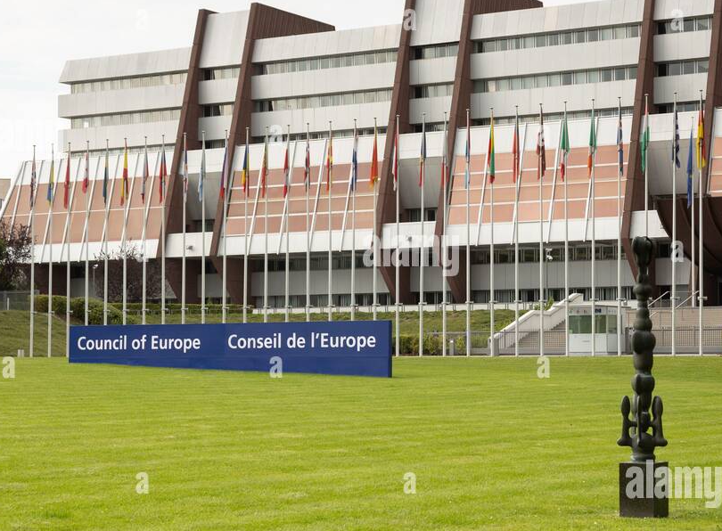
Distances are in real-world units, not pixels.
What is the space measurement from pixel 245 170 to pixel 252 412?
42.7 metres

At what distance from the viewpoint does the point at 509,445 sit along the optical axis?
60.2 ft

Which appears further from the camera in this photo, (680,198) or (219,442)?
(680,198)

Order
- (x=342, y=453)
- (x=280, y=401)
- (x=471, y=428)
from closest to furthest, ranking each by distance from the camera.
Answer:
(x=342, y=453), (x=471, y=428), (x=280, y=401)

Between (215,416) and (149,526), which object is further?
(215,416)

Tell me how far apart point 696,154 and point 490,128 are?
35.9ft

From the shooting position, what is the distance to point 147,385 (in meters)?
33.6

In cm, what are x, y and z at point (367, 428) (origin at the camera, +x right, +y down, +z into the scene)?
(11, 266, 2082)

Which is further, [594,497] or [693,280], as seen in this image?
[693,280]

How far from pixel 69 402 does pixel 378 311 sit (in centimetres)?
5304

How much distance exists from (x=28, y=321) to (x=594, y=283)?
3512 cm

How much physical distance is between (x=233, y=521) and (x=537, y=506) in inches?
120

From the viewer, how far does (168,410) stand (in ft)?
79.7

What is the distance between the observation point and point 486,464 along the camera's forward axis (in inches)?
628

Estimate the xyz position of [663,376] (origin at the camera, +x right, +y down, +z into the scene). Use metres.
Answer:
(10.68, 3.91, 44.51)

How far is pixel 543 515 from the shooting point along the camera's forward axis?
12.0 meters

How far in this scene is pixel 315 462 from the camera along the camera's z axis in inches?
628

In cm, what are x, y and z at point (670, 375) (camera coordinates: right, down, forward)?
(1113, 395, 4533)

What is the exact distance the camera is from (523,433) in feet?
66.2

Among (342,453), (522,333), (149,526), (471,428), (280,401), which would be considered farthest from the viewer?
(522,333)

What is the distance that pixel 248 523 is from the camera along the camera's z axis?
454 inches

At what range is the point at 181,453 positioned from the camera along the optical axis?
16883 millimetres

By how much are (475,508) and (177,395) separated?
17689 mm
